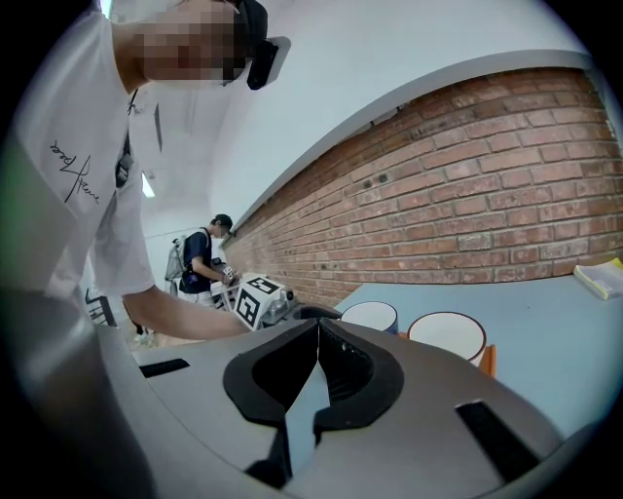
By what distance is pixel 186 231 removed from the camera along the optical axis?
316.1 centimetres

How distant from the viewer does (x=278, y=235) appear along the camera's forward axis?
3.910ft

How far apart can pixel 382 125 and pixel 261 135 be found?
0.80 metres

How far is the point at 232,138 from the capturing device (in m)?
1.30

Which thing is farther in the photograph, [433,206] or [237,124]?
[237,124]

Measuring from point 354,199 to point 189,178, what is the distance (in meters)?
4.05

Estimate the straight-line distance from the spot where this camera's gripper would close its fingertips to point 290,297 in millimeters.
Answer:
169

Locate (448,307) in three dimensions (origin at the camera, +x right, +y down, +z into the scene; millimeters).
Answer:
(376, 172, 323)

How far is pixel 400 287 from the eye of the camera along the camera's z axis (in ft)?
1.77

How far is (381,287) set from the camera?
59.0cm

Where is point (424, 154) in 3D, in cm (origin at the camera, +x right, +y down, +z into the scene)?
(36.6, -31.8, 38.6)

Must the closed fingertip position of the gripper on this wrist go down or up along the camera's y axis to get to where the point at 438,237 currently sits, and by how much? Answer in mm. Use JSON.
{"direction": "up", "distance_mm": 89}

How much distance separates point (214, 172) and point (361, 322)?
3240 mm

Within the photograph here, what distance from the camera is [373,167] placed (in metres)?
0.53

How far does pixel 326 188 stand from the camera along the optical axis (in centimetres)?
73.1

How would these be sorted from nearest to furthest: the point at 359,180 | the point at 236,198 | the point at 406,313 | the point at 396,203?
the point at 406,313, the point at 396,203, the point at 359,180, the point at 236,198

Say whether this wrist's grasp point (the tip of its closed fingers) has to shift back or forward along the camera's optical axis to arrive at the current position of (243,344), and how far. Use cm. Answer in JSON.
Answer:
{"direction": "back", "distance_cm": 4.5}

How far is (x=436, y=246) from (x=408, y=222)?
13.2 centimetres

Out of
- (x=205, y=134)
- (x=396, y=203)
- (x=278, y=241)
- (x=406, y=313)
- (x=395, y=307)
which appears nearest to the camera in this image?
(x=406, y=313)

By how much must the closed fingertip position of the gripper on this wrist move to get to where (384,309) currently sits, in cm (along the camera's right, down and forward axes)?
(10.0, 3.2, 7.8)

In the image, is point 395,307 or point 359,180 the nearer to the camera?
point 395,307

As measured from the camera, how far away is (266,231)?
1356mm

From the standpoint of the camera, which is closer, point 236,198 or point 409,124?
point 409,124

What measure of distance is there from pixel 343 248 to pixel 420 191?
0.43 metres

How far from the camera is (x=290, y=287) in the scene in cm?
124.5

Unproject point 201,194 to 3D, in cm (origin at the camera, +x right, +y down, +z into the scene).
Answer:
(-331.7, -152.8, 344.0)

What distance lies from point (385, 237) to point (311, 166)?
21.73 inches
